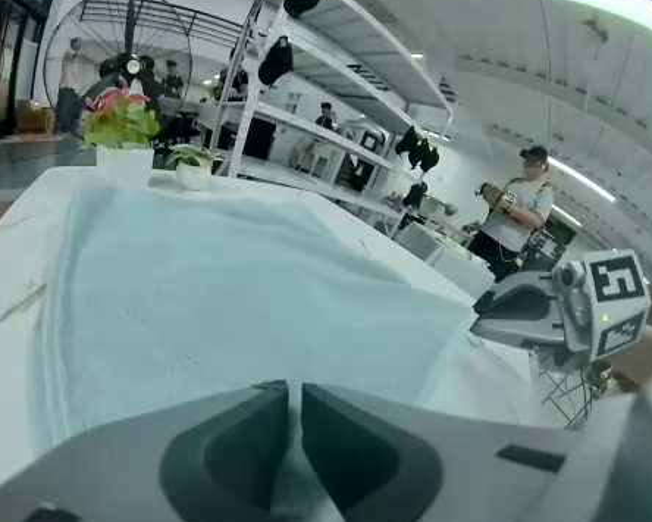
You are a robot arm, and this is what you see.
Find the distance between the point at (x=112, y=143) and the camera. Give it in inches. Approximately 7.1 in.
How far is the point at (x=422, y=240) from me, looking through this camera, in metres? 1.800 m, roughly.
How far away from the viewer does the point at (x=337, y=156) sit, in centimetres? I'd say 443.6 cm.
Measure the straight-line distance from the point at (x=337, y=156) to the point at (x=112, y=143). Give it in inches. approx 186.3 in
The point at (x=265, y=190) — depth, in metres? That's 0.509 m.
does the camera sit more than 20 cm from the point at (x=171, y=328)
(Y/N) N
